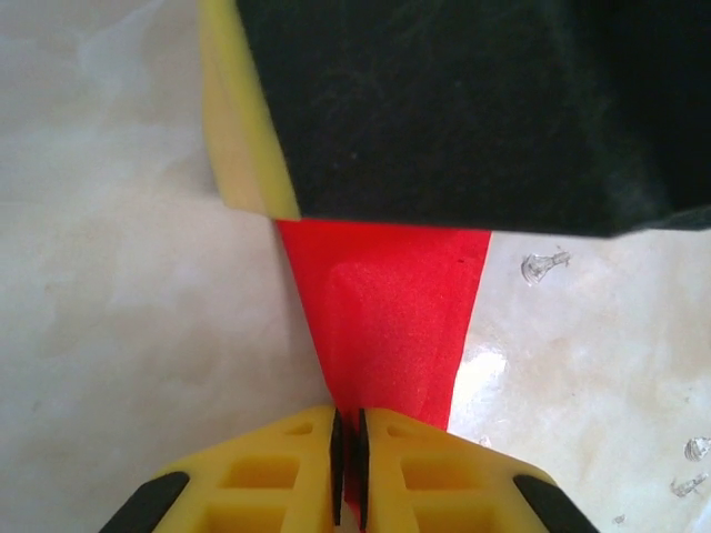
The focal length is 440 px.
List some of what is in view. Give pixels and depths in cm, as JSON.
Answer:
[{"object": "red paper", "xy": [389, 322], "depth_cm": 9.6}]

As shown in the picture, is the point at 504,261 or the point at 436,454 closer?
the point at 436,454

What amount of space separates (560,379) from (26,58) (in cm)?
13.6

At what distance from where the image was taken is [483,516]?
0.193ft

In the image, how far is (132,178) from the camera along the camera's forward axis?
85 mm

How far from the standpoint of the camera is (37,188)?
81mm

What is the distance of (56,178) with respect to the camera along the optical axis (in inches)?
3.23

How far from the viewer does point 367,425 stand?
0.081 metres

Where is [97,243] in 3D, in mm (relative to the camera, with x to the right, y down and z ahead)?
(-48, -5, 84)

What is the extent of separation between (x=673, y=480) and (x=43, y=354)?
156mm

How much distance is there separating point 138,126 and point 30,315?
41mm

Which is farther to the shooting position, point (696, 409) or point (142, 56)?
point (696, 409)

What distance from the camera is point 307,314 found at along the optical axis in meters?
0.093

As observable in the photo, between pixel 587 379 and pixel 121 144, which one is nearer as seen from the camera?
pixel 121 144

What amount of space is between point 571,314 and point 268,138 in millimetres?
94

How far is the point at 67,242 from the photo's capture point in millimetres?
82

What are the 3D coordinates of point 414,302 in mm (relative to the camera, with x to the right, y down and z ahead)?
(15, 7, 97)

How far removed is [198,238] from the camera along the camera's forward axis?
3.48 inches
